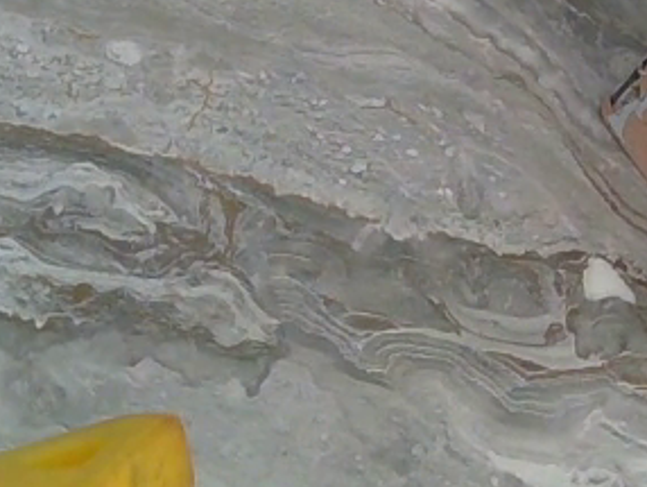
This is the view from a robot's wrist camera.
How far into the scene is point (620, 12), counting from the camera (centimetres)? Roughly 39.1 cm.
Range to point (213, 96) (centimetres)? Roughly 28.4 cm.
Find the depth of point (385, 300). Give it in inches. Roughly 10.7 in.
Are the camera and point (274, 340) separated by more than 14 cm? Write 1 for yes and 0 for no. 1
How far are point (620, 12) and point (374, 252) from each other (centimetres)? Roughly 19.9 cm.
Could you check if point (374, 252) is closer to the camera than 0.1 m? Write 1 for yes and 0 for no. 0
